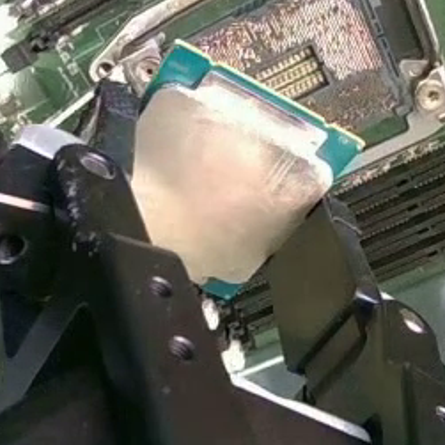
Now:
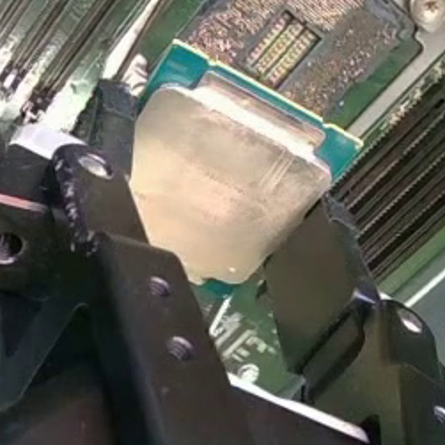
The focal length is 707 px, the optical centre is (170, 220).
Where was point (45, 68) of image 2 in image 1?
[66, 4]
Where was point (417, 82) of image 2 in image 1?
[390, 156]
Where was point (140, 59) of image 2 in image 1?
[162, 37]
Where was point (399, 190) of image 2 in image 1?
hidden
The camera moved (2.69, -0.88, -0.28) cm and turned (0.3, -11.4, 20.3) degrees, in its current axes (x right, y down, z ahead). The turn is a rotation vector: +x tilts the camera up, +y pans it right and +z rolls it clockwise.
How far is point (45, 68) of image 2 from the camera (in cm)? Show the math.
Same point in image 1: (66, 4)
Lens distortion: small
With the camera's turn undone = (66, 4) rotated by (-0.3, 11.4, -20.3) degrees = (138, 36)
Shift in x = 138 - 45 = 93 px
Pixels from centre = 138 - 170 = -32 px
Depth = (focal length * move right - pixels from centre * move ahead) / shift = (707 * 2.69 - (-32) * (-0.28)) / 93 = (1901.83 - 8.96) / 93 = 1892.87 / 93 = 20.4 cm
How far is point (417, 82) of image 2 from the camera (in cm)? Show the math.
Same point in image 1: (390, 156)
Lens distortion: small
With the camera's turn undone = (390, 156) rotated by (-0.3, 11.4, -20.3) degrees = (514, 50)
Shift in x = 514 - 417 = 97 px
Pixels from centre = 514 - 170 = 344 px
Depth = (focal length * move right - pixels from centre * move ahead) / shift = (707 * 2.69 - 344 * (-0.28)) / 97 = (1901.83 - (-96.32)) / 97 = 1998.15 / 97 = 20.6 cm
